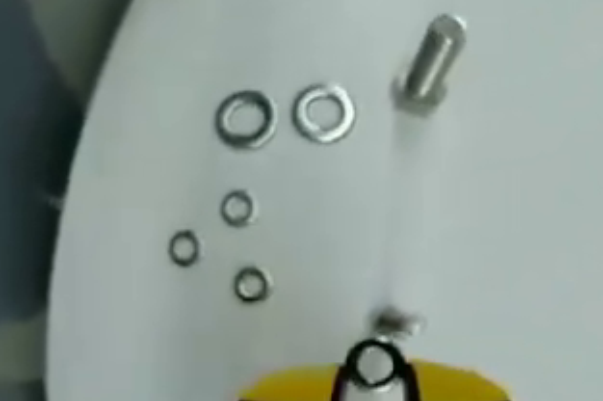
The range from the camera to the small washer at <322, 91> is 24 centimetres.
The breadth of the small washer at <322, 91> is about 3 centimetres.
